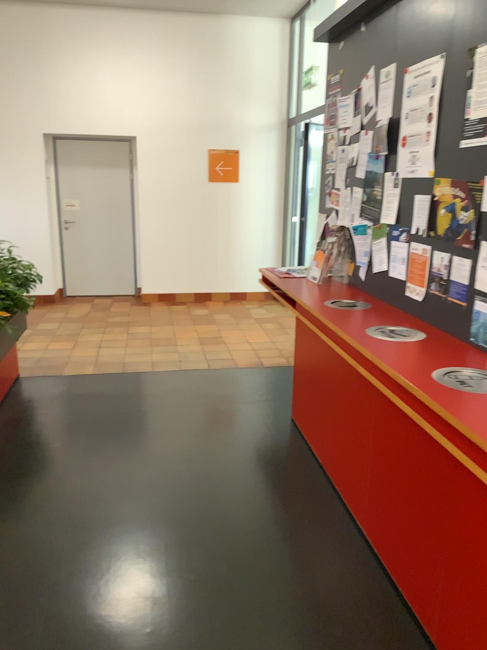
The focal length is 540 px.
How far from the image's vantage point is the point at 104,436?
344 cm

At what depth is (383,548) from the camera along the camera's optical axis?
89.1 inches

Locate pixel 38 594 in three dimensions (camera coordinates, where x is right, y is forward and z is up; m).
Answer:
(-0.81, 2.14, -1.09)

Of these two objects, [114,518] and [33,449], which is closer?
[114,518]

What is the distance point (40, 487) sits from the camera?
9.45 ft

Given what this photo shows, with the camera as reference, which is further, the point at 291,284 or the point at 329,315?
the point at 291,284

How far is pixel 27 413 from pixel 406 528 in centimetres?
274

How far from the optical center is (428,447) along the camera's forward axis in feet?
6.10

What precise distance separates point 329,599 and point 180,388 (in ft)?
7.68

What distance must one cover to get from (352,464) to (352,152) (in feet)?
7.12

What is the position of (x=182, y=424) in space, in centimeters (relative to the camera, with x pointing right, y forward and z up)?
(-40, 365, -71)

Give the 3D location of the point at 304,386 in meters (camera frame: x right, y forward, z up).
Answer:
(0.37, 3.28, -0.41)

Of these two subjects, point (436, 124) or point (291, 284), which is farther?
point (291, 284)

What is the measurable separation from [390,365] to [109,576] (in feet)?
4.75

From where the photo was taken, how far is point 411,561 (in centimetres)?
201

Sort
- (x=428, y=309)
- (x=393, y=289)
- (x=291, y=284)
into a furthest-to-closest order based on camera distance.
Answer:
(x=291, y=284), (x=393, y=289), (x=428, y=309)

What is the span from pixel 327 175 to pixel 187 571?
298cm

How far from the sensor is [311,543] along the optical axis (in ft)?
8.09

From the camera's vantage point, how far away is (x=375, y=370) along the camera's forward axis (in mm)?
2266

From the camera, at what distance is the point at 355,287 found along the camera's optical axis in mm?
3619

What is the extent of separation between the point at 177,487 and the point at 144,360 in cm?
211

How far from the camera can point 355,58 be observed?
3666 millimetres

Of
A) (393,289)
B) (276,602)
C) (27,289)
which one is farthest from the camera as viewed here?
(27,289)
